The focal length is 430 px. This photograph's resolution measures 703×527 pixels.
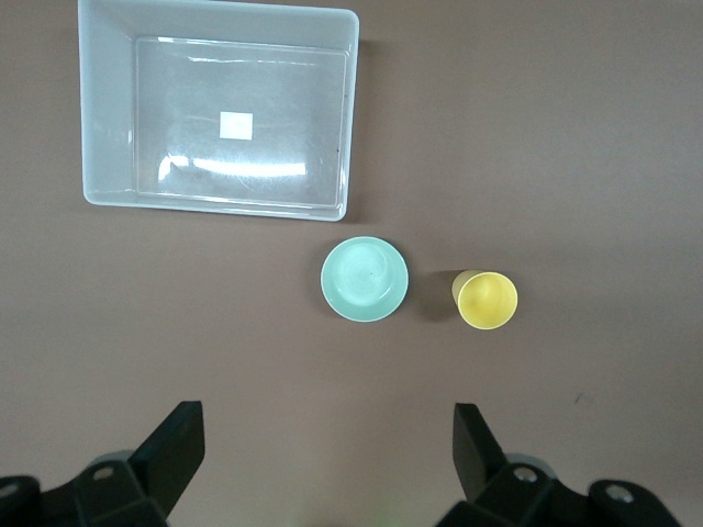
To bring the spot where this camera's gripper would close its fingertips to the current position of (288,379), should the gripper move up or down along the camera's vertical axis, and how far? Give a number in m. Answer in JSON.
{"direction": "down", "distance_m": 0.107}

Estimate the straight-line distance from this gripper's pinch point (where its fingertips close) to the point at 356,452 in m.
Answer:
0.553

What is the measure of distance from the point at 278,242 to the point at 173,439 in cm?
50.2

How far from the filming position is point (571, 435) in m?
0.664

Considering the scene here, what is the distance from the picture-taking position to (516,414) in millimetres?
659

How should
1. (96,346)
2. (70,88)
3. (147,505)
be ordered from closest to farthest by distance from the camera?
1. (147,505)
2. (70,88)
3. (96,346)

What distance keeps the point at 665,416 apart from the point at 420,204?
1.675 ft

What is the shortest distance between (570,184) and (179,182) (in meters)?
0.559

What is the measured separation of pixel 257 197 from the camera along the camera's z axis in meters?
0.609

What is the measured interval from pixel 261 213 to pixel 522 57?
1.358 ft

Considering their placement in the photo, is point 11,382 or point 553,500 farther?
point 11,382

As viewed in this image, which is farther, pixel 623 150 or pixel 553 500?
pixel 623 150

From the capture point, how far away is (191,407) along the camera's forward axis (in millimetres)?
144

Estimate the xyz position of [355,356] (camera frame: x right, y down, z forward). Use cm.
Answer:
(0.1, 13.3, 64.4)

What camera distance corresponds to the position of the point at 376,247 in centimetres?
61.5

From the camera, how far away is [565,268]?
625 millimetres

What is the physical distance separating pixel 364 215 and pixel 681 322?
506 millimetres

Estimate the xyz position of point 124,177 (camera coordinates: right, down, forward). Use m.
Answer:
(-0.319, -0.126, 0.586)

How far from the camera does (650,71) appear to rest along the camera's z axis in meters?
0.583

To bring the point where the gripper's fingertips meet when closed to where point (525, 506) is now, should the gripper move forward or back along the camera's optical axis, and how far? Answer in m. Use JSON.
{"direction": "back", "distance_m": 0.072}

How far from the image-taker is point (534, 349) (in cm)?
64.4

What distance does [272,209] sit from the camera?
0.606m

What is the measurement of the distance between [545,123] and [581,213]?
13.9 cm

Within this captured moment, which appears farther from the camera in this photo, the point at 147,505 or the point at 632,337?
the point at 632,337

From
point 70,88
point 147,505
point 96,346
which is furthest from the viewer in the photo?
point 96,346

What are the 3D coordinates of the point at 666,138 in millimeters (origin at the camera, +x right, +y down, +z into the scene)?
(440, -183, 597)

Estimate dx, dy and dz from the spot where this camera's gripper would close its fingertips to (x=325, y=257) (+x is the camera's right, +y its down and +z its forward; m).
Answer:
(-0.032, -0.078, 0.457)
